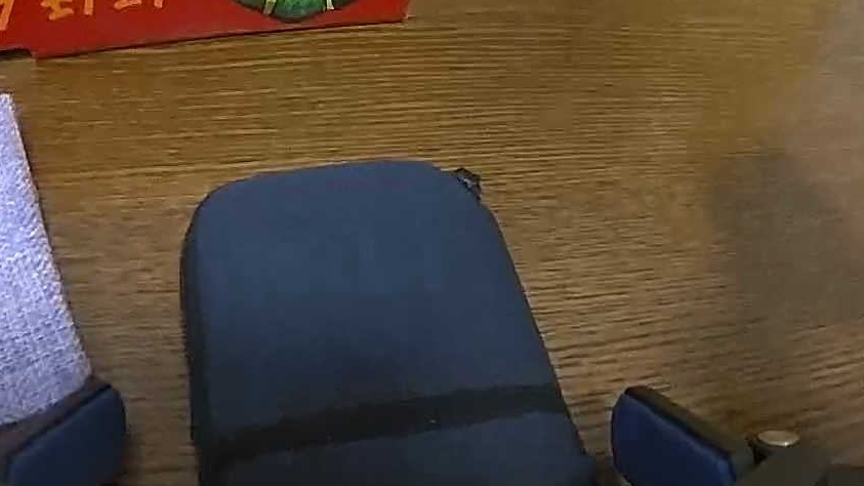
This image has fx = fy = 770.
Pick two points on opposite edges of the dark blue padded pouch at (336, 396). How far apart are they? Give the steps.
Real size ≈ 6.9 cm
Edges: (191, 411), (555, 374)
Apparent size = √((555 − 191)² + (411 − 374)²) = 366 px
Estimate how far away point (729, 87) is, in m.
0.26
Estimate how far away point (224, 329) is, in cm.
14.3
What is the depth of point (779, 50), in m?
0.28
